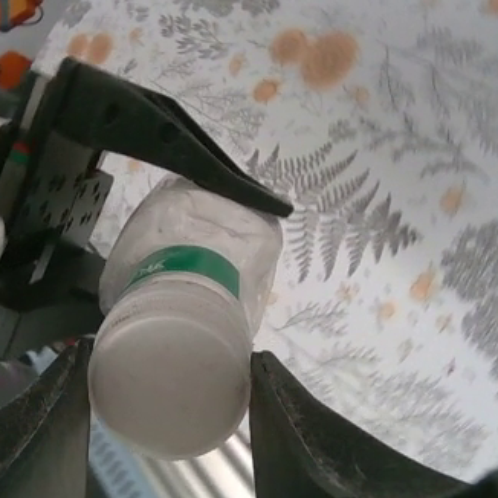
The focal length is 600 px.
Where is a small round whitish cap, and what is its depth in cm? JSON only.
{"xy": [170, 361], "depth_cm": 13.6}
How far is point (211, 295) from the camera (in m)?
0.14
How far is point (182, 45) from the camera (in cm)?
56.4
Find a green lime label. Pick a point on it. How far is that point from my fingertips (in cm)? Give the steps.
Where the fingertips would meet: pixel (174, 359), depth ~ 14.9 cm
Green lime label: pixel (176, 260), depth ~ 17.3 cm
Forward = object depth - fingertip depth = 17.3 - 14.9 = 2.4 cm
Right of the fingertips ~ 0.0 cm
Down from the fingertips ~ -2.5 cm
Distance = sqrt(forward**2 + right**2 + down**2) = sqrt(2.4**2 + 0.0**2 + (-2.5)**2) = 3.5 cm
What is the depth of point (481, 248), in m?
0.36
